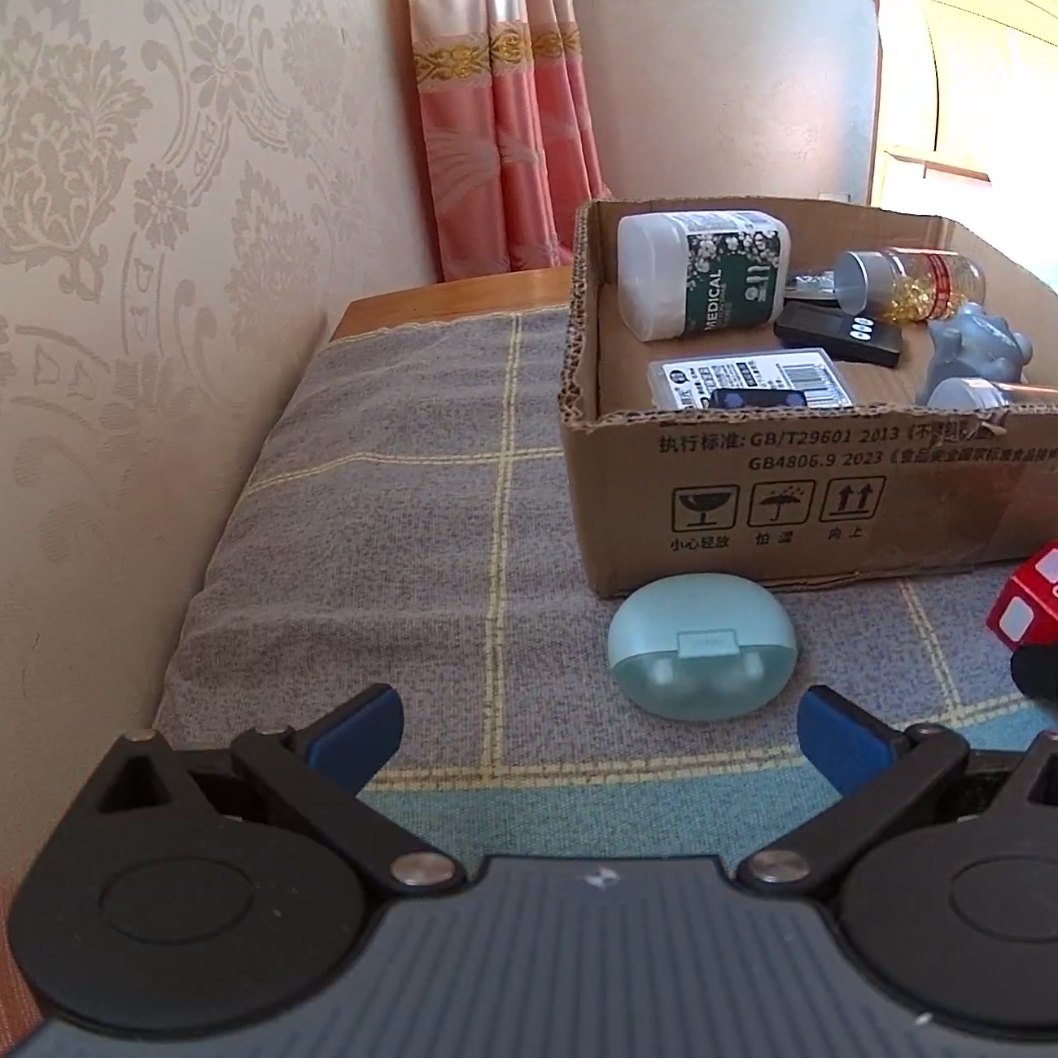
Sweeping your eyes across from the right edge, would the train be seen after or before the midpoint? before
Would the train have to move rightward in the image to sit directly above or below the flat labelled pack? no
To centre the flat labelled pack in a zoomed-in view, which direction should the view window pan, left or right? right
